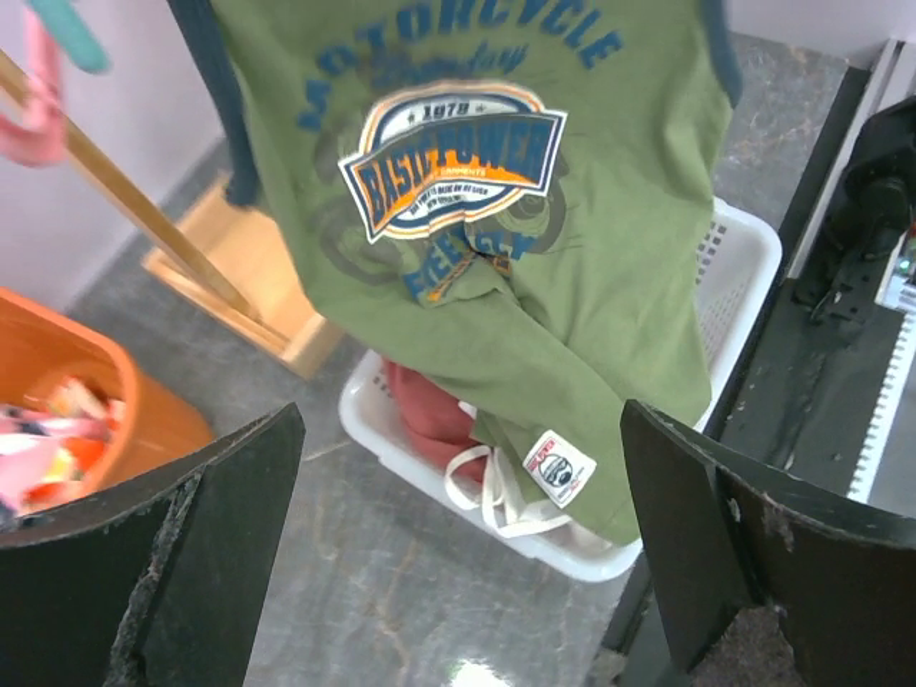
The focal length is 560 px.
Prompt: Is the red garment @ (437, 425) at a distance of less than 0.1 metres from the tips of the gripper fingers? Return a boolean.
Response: False

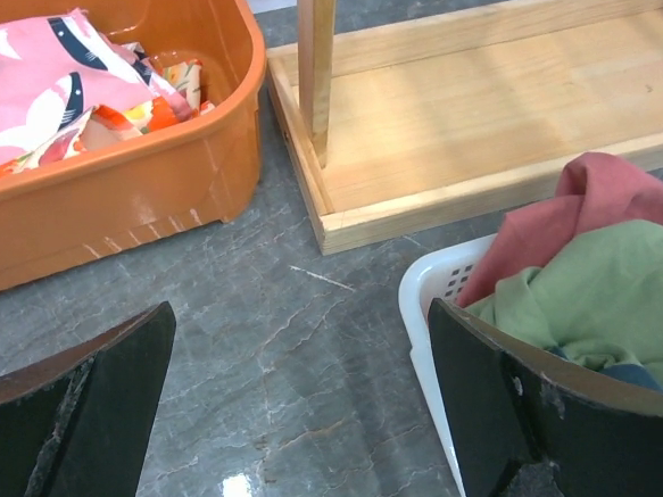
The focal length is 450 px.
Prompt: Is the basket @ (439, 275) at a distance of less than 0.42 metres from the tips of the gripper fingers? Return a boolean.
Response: True

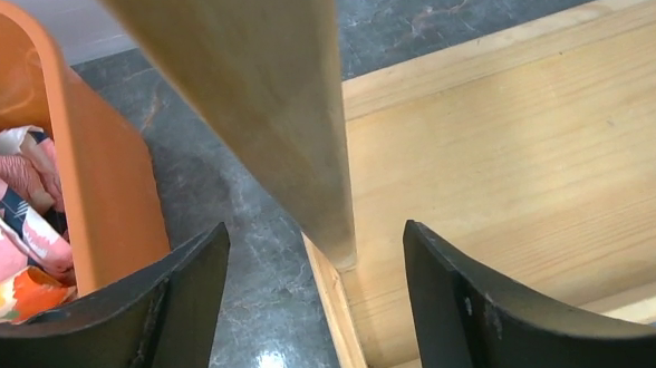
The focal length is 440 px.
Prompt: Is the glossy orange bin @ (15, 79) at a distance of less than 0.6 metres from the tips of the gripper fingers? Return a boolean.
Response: True

